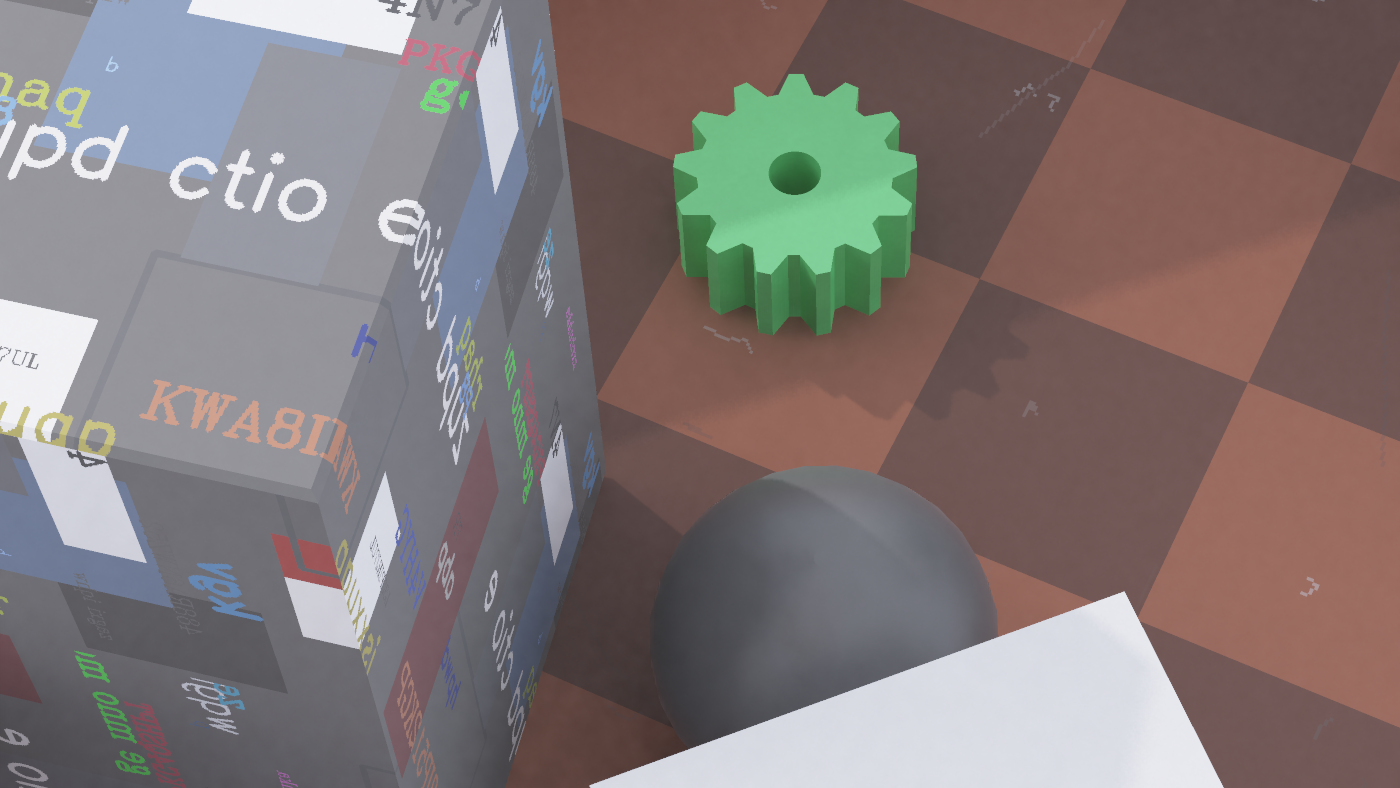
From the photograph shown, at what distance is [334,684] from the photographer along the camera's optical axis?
0.31 m

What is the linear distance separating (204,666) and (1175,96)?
6.85 inches

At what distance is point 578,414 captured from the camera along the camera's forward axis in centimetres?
38.0

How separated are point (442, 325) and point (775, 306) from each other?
0.354 ft

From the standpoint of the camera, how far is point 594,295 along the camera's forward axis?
419 millimetres

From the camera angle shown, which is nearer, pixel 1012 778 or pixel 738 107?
pixel 1012 778

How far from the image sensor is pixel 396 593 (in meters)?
0.31

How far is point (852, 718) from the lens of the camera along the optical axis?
0.32 m

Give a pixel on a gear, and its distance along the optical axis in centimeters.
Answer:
(795, 205), 40.7 centimeters

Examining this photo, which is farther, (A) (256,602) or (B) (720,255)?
(B) (720,255)

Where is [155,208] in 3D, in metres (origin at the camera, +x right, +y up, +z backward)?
(-0.049, 0.017, -0.293)

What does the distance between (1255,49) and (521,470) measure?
13.5 cm

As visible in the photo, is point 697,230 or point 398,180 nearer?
point 398,180

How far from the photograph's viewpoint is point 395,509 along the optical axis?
11.98 inches

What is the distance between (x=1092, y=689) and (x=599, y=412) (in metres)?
0.10

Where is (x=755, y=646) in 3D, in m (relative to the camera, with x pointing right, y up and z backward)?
(0.006, -0.027, -0.352)

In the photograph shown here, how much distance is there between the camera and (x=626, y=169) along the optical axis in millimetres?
429

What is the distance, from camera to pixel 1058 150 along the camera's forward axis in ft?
1.40
